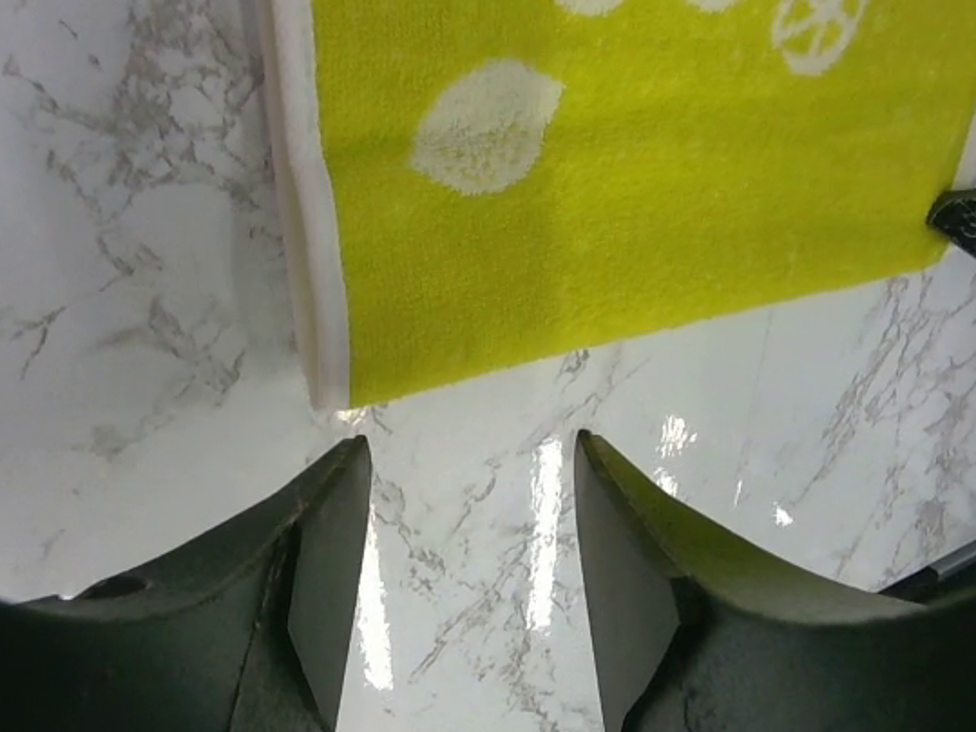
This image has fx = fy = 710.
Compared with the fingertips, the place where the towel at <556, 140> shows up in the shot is higher.
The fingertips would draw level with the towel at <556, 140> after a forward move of 0.066 m.
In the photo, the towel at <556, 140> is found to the right of the gripper.
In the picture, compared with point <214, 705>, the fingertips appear higher.
